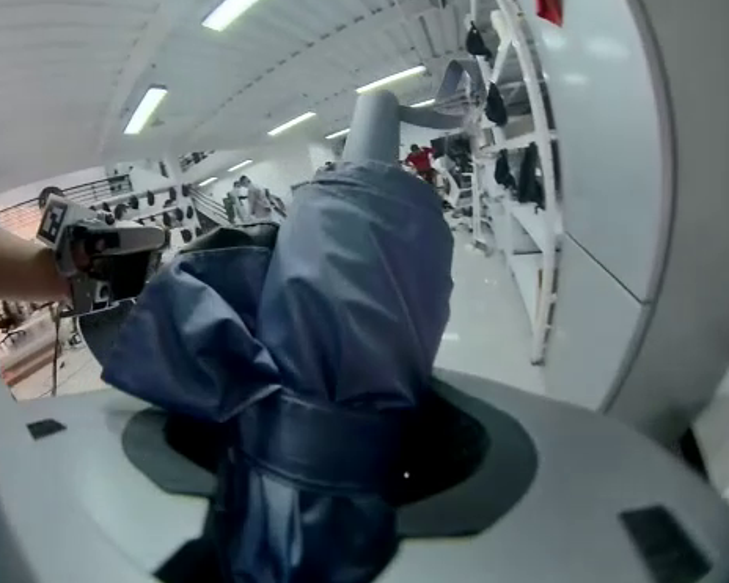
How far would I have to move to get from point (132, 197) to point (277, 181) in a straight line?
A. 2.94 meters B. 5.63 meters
A
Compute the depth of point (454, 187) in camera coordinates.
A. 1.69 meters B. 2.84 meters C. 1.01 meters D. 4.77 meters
B
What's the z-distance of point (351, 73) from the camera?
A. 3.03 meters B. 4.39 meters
A
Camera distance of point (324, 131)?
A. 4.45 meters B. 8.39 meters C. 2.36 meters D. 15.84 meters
A
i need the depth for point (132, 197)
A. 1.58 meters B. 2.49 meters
B
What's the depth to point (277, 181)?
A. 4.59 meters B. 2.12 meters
A
